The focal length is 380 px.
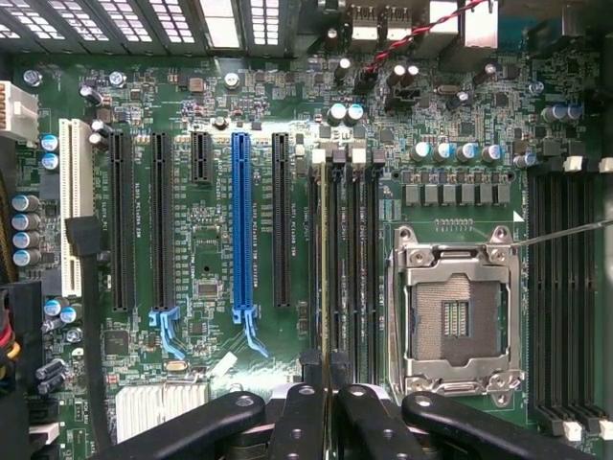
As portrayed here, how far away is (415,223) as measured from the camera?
20.9 cm

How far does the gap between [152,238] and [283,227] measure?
6.9cm

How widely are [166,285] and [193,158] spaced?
67mm

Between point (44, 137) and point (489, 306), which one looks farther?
point (489, 306)

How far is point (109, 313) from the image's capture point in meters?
0.20

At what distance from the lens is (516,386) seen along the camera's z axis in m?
0.21

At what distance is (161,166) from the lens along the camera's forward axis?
0.19 meters

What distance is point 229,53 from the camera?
0.649 ft

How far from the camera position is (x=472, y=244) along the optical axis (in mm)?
208

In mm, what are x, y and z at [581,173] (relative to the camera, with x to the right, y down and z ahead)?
(151, -33, 204)

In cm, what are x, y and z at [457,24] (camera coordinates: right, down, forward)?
(7.4, -10.3, 18.2)

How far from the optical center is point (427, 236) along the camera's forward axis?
21.0 centimetres

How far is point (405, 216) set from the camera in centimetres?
20.9

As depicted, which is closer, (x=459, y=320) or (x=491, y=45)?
(x=491, y=45)

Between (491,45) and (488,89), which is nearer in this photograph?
(491,45)

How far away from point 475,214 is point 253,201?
0.408ft

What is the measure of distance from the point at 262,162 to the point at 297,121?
0.096 feet
